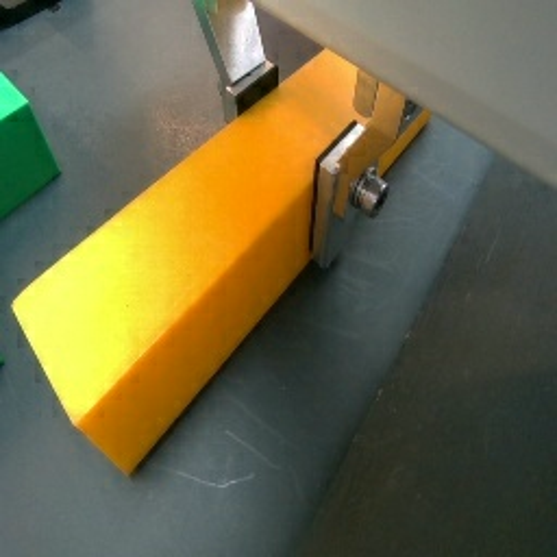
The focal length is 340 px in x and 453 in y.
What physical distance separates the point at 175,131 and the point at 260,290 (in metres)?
0.100

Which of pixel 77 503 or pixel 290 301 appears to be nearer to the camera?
pixel 77 503

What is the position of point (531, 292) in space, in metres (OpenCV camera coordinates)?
(0.080, 0.003, 0.104)

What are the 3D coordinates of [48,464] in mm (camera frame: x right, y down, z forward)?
(-74, 46, 111)

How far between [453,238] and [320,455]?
100mm

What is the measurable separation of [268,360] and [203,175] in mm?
56

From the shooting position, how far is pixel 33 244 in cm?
14.6

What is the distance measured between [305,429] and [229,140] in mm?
82

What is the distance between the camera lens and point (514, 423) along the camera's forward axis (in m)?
0.083

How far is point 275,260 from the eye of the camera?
0.116 metres

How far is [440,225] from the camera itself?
16.2 centimetres

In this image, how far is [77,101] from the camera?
187 millimetres

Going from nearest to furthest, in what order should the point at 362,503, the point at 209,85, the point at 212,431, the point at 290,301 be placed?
the point at 362,503
the point at 212,431
the point at 290,301
the point at 209,85

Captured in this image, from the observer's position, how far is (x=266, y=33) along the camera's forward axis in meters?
0.223

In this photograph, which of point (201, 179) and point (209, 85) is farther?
point (209, 85)

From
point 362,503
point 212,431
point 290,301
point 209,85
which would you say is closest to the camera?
point 362,503

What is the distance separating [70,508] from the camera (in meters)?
0.106

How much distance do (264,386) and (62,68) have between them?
0.188 meters

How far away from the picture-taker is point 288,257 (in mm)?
123

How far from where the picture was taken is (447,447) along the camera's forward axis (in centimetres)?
9.0

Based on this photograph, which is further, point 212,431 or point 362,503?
point 212,431

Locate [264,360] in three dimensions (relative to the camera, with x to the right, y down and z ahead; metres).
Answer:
(-0.003, 0.023, 0.130)

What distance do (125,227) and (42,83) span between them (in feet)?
0.470
